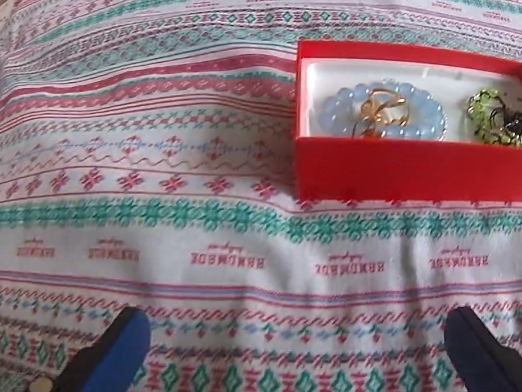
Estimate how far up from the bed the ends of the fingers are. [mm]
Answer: 53 mm.
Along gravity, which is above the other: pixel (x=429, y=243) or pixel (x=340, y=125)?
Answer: Pixel (x=340, y=125).
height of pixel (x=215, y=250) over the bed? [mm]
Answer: 0 mm.
